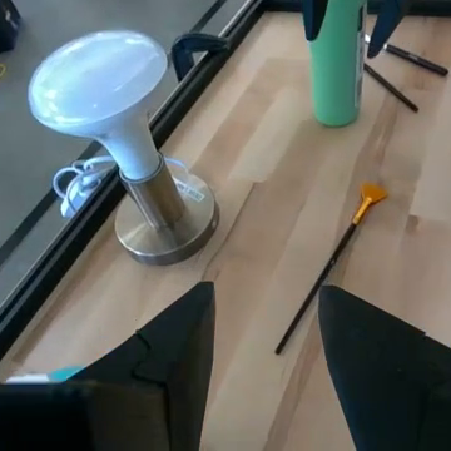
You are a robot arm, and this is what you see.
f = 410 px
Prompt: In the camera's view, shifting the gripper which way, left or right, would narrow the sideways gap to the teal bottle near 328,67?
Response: right

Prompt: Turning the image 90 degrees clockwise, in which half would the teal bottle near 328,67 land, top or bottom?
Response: bottom

